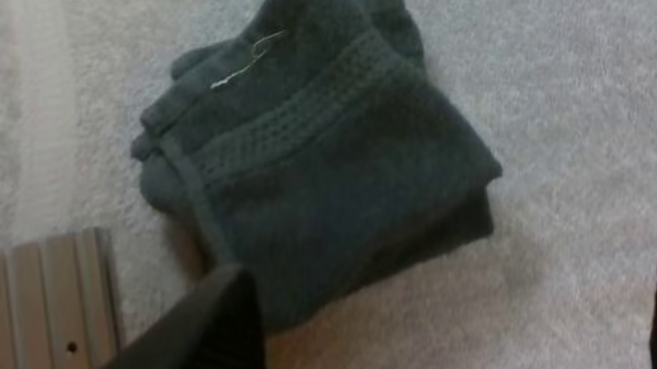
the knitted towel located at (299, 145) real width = 135 mm
